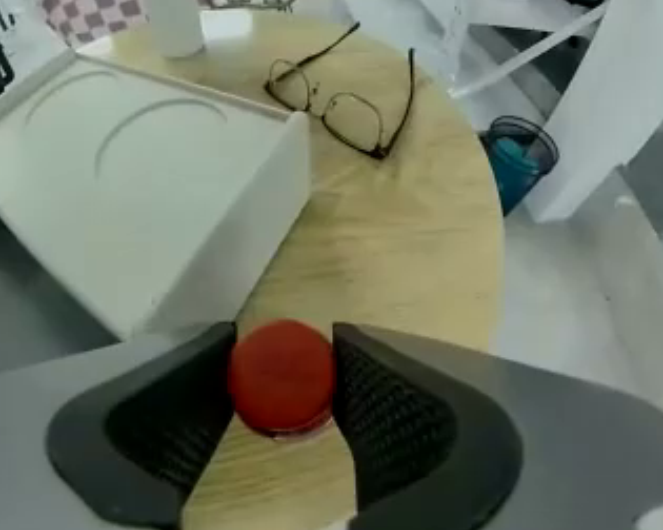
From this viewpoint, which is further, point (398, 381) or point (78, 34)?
point (78, 34)

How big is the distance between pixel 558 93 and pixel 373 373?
1.393 m

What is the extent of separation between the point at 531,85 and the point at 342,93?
1275 millimetres

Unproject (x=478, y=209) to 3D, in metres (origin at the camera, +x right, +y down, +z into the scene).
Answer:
(0.113, -0.038, 0.233)

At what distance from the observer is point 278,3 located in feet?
2.729

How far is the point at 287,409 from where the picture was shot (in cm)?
9.3

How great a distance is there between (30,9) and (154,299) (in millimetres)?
4596

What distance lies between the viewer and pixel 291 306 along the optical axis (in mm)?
194

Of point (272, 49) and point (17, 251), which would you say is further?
point (272, 49)

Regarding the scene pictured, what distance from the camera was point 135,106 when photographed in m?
0.161

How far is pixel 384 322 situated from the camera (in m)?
0.197

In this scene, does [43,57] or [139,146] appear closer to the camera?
[139,146]

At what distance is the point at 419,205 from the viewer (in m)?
0.230

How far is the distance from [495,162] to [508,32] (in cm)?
81.3

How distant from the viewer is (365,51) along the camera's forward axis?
1.022 feet

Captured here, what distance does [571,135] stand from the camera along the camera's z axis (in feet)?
2.729

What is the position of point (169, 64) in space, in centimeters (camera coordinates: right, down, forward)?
(-19.1, -22.8, 28.8)
